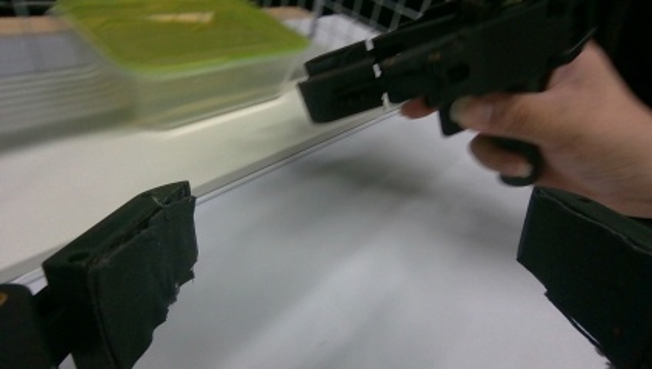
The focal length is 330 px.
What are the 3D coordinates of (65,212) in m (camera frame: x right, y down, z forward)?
(-0.129, 0.014, 0.163)

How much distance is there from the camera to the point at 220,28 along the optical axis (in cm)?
30.1

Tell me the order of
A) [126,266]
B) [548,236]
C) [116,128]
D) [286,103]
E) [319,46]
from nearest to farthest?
1. [126,266]
2. [548,236]
3. [116,128]
4. [286,103]
5. [319,46]

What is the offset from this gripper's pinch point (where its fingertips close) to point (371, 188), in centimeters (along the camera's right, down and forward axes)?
(2.5, -0.5, 14.5)

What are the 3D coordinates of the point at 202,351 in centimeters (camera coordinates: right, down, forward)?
(-5.5, 7.4, 14.7)

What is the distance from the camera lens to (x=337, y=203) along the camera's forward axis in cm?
23.6

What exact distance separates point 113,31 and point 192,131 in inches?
4.28

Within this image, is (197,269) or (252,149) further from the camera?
(252,149)

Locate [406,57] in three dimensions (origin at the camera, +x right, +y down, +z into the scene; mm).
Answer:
(36, -56, 147)

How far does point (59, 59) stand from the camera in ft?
0.813

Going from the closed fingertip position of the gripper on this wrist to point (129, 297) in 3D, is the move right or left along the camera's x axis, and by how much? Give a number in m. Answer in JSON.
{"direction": "left", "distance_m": 0.045}

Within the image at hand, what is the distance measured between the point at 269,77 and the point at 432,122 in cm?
19.0

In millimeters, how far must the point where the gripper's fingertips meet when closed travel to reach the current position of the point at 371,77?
77

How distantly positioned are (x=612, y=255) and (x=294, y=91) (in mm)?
277

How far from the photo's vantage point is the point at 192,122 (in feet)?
0.783

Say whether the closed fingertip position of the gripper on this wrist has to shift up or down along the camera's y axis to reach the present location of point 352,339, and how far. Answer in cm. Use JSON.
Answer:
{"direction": "down", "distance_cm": 7.0}

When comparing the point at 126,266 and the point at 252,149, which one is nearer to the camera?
the point at 126,266

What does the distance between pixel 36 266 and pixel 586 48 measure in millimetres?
274

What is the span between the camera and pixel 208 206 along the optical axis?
0.207m

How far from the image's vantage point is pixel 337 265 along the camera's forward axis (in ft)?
0.651

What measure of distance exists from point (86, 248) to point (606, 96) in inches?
8.39

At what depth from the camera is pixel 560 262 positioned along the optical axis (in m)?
0.076

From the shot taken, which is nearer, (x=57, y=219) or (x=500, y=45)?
(x=500, y=45)

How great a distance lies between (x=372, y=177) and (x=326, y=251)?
0.087 m

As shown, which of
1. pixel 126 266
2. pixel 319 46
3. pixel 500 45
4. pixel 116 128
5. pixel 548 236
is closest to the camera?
pixel 126 266

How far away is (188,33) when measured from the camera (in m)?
0.296

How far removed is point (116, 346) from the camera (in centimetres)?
5.6
